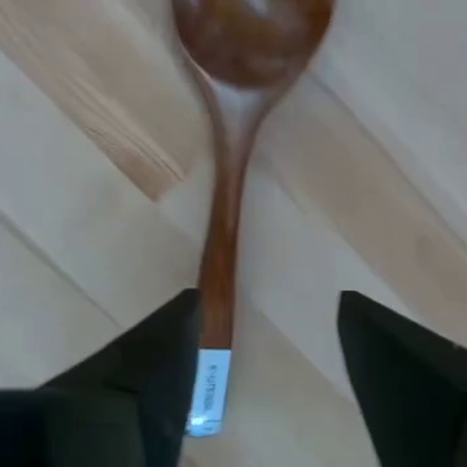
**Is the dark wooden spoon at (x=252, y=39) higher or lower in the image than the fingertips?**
higher

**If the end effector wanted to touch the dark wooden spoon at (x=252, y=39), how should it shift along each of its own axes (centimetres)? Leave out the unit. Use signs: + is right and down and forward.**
(-0.4, -6.7, 5.7)

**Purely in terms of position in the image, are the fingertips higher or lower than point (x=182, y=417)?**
higher

